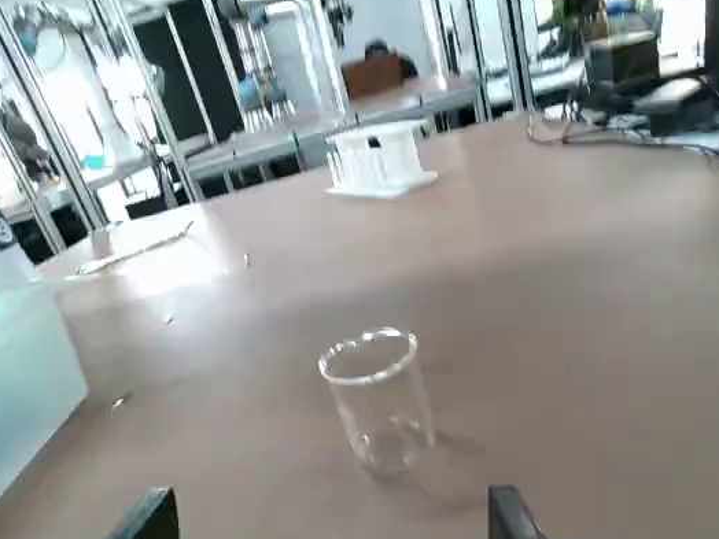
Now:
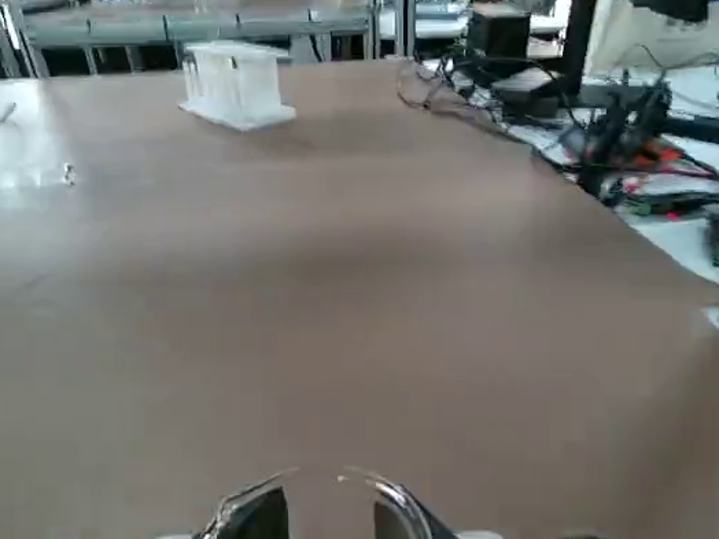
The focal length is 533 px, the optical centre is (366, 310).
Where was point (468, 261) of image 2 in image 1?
[674, 258]
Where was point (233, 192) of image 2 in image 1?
[398, 246]
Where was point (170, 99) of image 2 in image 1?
[317, 188]
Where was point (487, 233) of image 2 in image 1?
[685, 231]
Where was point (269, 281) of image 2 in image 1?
[462, 310]
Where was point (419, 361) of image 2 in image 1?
[660, 356]
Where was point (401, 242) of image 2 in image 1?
[588, 255]
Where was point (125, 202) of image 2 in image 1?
[301, 271]
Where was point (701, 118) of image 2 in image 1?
out of view
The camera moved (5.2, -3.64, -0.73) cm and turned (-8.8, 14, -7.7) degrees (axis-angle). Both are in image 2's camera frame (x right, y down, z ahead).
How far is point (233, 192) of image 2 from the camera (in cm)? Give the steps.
Same point in image 1: (398, 246)
Lens distortion: small
With the camera's turn undone = (398, 246) rotated by (8.8, -14, 7.7) degrees = (280, 155)
Shift in x = 280 - 233 = 47 px
Pixels from centre = 280 - 366 = -86 px
Depth = (focal length × move right - pixels from centre × move ahead) / shift = (533 × 5.2 - (-86) × (-0.73)) / 47 = (2771.6 - 62.78) / 47 = 2708.82 / 47 = 57.6 cm
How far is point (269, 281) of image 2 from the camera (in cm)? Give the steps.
Same point in image 1: (462, 310)
Lens distortion: small
With the camera's turn undone = (462, 310) rotated by (8.8, -14, 7.7) degrees = (336, 232)
Shift in x = 336 - 269 = 67 px
Pixels from centre = 336 - 366 = -30 px
Depth = (focal length × move right - pixels from centre × move ahead) / shift = (533 × 5.2 - (-30) × (-0.73)) / 67 = (2771.6 - 21.9) / 67 = 2749.7 / 67 = 41.0 cm
